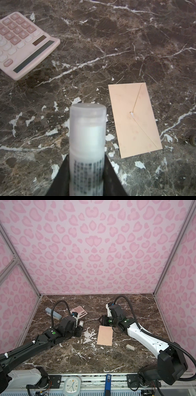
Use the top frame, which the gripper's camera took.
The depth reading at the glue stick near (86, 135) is 7 cm.
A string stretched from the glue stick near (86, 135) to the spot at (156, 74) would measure 34 cm.
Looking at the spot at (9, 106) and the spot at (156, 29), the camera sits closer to the spot at (9, 106).
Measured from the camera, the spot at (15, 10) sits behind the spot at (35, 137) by 5 cm.
